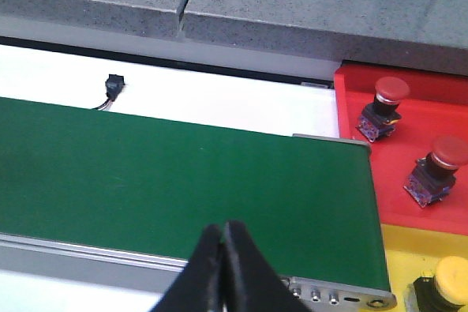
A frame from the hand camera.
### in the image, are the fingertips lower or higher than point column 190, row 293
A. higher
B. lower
A. higher

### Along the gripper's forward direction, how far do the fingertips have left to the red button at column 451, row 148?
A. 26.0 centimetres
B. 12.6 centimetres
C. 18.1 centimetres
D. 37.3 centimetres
A. 26.0 centimetres

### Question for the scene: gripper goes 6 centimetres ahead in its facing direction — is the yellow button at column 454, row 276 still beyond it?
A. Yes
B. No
A. Yes

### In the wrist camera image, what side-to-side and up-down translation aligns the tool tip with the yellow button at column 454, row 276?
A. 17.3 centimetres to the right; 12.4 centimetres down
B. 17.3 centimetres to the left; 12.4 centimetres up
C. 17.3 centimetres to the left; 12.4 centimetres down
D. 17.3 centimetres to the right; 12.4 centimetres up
A. 17.3 centimetres to the right; 12.4 centimetres down

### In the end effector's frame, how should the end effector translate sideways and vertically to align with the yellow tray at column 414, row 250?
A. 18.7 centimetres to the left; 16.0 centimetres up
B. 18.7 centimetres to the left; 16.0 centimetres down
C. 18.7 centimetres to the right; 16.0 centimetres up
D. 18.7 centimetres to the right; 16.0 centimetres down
D. 18.7 centimetres to the right; 16.0 centimetres down

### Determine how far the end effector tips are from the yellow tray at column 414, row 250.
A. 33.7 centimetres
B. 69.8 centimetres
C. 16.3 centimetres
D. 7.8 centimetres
A. 33.7 centimetres

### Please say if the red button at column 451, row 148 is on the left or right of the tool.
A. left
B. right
B. right

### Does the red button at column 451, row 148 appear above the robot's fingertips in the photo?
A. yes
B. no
A. yes

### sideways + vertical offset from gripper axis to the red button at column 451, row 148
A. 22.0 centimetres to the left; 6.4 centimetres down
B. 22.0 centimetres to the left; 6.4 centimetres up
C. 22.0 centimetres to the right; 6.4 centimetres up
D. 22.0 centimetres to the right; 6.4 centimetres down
D. 22.0 centimetres to the right; 6.4 centimetres down

